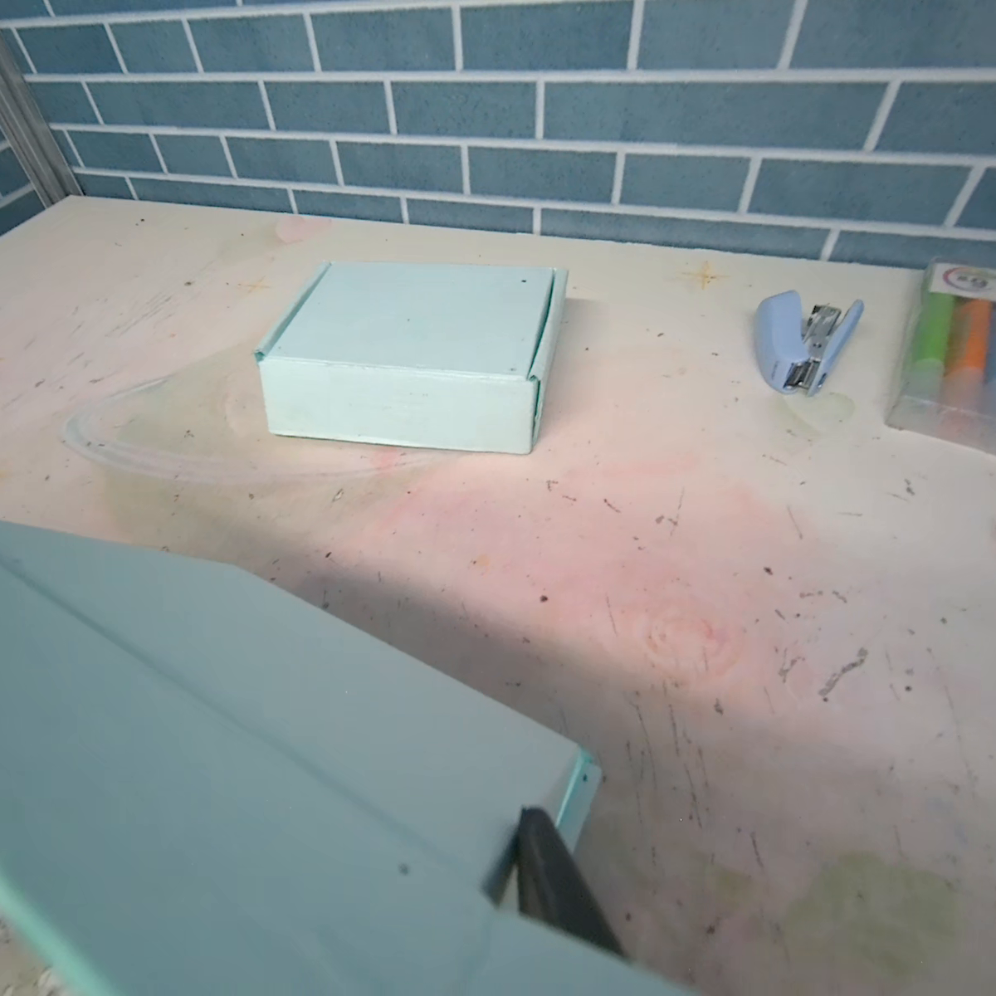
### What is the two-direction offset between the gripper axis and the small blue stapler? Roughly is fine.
right: 19 cm and up: 3 cm

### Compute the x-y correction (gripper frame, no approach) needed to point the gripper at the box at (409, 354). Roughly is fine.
left: 1 cm and up: 3 cm

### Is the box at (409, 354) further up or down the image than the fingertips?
up

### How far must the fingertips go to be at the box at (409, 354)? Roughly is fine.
24 cm

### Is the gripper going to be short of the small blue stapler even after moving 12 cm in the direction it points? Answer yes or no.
yes

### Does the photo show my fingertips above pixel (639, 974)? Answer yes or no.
yes

